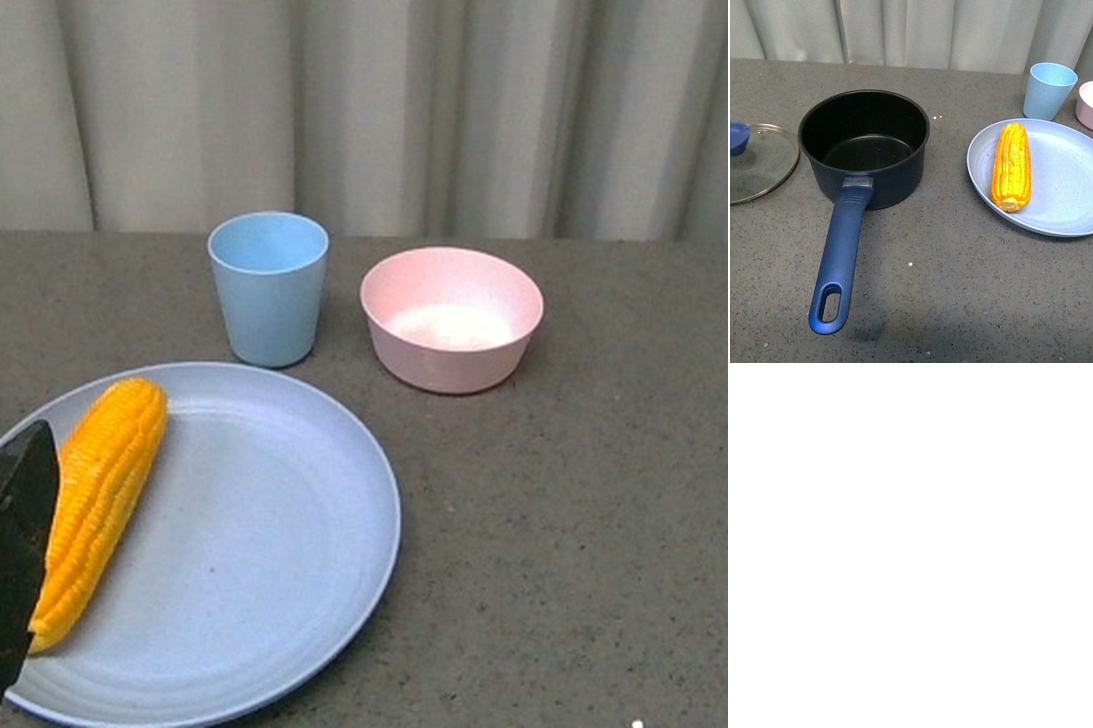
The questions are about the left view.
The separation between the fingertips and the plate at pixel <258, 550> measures 353 mm.
